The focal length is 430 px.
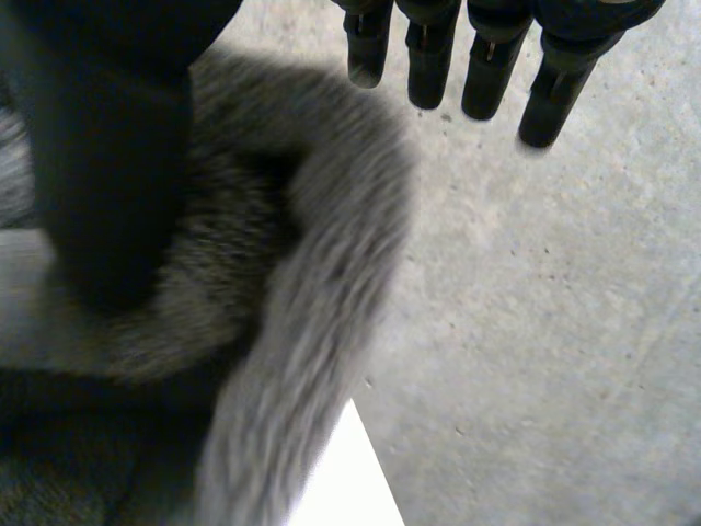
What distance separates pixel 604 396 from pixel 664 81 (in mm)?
455

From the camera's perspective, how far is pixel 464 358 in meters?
0.59

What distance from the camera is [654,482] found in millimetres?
755

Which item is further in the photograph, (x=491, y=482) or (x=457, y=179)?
(x=491, y=482)

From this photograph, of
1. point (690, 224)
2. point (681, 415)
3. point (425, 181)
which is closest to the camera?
point (425, 181)

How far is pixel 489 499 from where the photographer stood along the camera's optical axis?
68.1 cm

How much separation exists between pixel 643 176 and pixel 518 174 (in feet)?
0.61

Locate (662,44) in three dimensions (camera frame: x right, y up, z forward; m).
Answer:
(0.382, 0.260, 0.518)

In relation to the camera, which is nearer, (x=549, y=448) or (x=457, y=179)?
(x=457, y=179)

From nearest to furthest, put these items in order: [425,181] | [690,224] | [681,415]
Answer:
[425,181] < [690,224] < [681,415]

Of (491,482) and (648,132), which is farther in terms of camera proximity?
(491,482)

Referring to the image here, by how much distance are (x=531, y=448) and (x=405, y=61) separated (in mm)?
592

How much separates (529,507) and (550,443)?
12.8 cm

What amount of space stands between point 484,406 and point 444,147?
374 millimetres

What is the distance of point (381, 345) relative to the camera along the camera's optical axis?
0.56m

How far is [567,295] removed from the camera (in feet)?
1.96

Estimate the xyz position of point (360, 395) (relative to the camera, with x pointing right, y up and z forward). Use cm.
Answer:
(1.9, -18.1, 57.7)

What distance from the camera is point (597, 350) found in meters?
0.64

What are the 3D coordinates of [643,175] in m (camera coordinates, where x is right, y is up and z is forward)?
(0.393, 0.111, 0.566)

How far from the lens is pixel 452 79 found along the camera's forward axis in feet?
1.57

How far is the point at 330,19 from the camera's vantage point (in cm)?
43.5

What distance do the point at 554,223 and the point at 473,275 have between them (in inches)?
4.99

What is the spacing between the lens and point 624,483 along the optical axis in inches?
29.11
